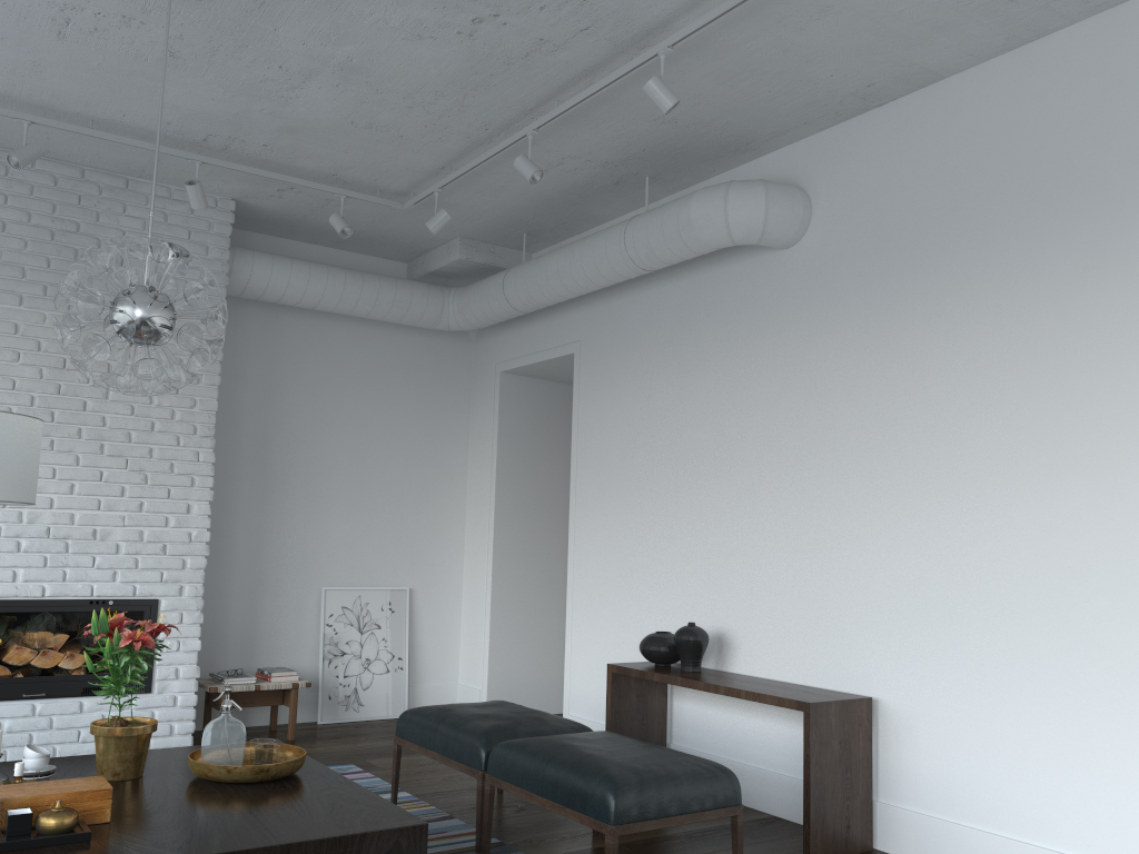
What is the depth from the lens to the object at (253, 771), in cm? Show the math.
Edge pixels: (188, 765), (304, 762)
Physical span across the line of sight ≈ 39.3 cm
Span in pixels = sqrt((304 - 188)^2 + (765 - 762)^2) = 116 px
Focal length ≈ 990 px
Distance = focal length * physical span / span in pixels = 990 * 39.3 / 116 = 335.4 cm
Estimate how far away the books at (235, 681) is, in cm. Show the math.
Edge pixels: (218, 682), (256, 679)
Physical span across the line of sight ≈ 22.9 cm
Span in pixels = sqrt((256 - 218)^2 + (682 - 679)^2) = 38 px
Distance = focal length * physical span / span in pixels = 990 * 22.9 / 38 = 596.6 cm
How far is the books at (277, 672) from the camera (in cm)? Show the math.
Edge pixels: (256, 672), (296, 671)
Physical span across the line of sight ≈ 25.3 cm
Span in pixels = sqrt((296 - 256)^2 + (672 - 671)^2) = 40 px
Distance = focal length * physical span / span in pixels = 990 * 25.3 / 40 = 626.2 cm
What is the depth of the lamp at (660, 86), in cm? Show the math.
Edge pixels: (659, 52), (672, 109)
Physical span across the line of sight ≈ 22.7 cm
Span in pixels = sqrt((672 - 659)^2 + (109 - 52)^2) = 58 px
Distance = focal length * physical span / span in pixels = 990 * 22.7 / 58 = 387.5 cm
